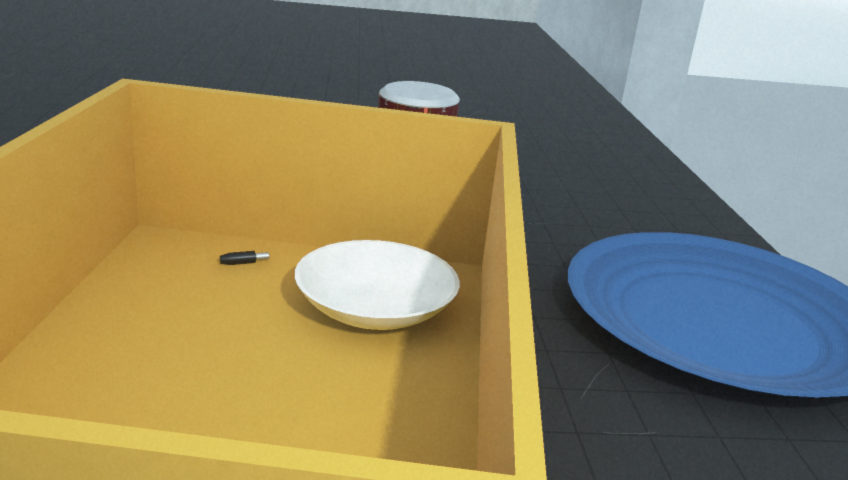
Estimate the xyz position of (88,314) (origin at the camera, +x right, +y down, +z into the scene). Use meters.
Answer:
(-0.219, 0.049, 0.525)

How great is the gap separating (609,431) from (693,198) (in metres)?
0.439

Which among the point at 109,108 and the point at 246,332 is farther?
the point at 109,108

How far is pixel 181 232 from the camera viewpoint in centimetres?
64.7

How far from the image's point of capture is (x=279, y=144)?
0.614 metres

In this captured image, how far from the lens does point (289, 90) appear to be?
3.517 ft

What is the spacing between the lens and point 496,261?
468mm

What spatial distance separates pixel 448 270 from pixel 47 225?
0.266 m

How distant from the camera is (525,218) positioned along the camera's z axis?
749 mm

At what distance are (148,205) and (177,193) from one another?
0.028m

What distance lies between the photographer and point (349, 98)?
1.064 m

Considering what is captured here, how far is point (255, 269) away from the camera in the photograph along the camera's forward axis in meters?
0.602

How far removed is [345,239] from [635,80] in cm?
104.4

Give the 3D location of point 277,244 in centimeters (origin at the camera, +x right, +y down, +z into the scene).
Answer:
(-11.7, 0.4, 64.4)

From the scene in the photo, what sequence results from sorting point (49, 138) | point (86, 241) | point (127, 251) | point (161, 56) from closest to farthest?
point (49, 138) → point (86, 241) → point (127, 251) → point (161, 56)

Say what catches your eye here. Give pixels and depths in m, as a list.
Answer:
- plate (719, 310): 0.611 m

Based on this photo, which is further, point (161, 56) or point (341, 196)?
point (161, 56)

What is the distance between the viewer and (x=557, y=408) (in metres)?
0.485
